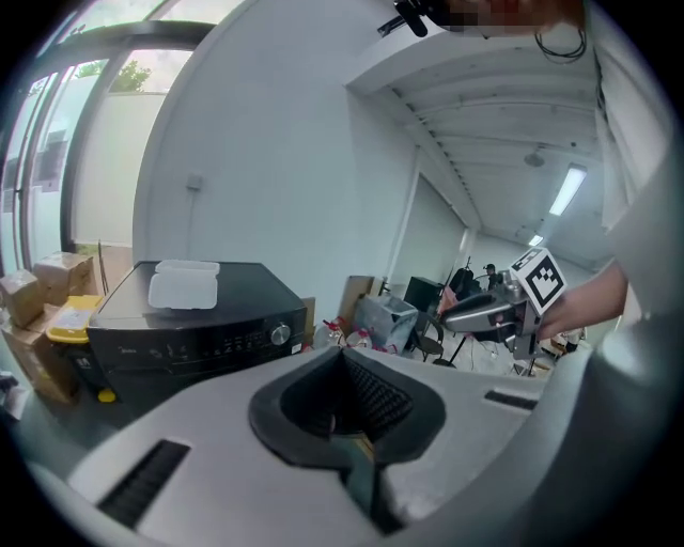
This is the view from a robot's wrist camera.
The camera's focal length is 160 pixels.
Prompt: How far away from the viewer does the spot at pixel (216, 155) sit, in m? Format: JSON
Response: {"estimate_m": 0.716}

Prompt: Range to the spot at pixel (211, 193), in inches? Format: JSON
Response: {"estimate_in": 30.7}

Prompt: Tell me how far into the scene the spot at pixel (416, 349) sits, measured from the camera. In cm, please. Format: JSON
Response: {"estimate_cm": 222.8}

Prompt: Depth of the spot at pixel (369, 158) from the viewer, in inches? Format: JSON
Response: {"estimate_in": 53.4}

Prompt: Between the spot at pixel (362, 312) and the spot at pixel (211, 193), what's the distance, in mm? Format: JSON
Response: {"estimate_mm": 1717}

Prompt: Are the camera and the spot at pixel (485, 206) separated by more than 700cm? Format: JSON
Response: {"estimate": false}

